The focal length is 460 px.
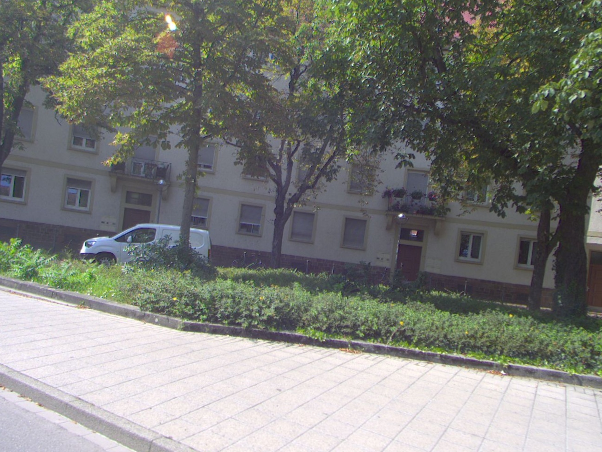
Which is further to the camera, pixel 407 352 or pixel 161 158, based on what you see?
pixel 161 158

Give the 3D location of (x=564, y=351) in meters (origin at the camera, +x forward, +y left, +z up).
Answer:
(6.46, -3.71, -1.70)

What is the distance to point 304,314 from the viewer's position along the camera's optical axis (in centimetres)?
706

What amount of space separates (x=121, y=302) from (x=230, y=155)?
753 inches

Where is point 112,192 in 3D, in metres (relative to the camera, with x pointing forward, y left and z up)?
(24.49, 10.08, 1.72)

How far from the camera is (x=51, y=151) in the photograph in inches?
922

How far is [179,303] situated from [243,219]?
64.1 ft

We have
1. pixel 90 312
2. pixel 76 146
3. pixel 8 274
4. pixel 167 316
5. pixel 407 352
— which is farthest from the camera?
pixel 76 146

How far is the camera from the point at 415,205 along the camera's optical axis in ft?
85.7

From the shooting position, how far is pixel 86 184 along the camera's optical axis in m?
24.2

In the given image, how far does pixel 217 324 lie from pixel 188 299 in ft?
2.11

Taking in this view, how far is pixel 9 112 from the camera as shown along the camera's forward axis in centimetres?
1994

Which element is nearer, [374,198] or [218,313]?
[218,313]

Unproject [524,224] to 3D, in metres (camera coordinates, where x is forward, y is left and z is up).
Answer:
(24.60, -11.78, 0.08)

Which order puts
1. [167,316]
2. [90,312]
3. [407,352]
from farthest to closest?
[90,312] > [167,316] > [407,352]

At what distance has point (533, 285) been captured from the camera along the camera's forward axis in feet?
69.2

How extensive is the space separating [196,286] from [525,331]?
5.01m

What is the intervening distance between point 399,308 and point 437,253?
19.3 m

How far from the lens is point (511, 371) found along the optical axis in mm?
6078

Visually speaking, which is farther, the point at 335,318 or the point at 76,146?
the point at 76,146

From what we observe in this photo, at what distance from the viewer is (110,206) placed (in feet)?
80.2

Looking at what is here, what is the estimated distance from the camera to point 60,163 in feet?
77.3

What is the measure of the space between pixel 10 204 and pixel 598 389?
2499cm
